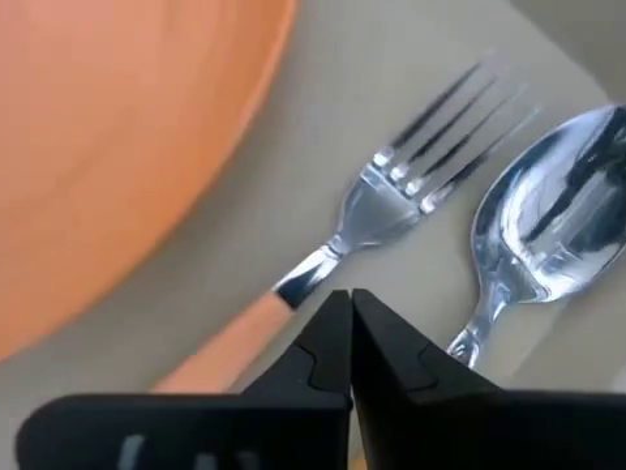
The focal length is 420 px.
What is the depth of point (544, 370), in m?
0.127
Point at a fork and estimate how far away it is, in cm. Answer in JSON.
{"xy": [393, 196], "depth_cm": 13.0}
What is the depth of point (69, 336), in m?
0.127
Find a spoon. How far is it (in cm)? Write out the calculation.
Position in the image: (566, 203)
Opposite edges: (496, 182), (594, 280)
Apparent size = sqrt((594 - 496)^2 + (280 - 182)^2) = 139 px
True size: about 4.2 cm
Distance = focal length * true size / apparent size = 420 * 4.2 / 139 = 12.7 cm
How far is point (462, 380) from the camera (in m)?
0.061
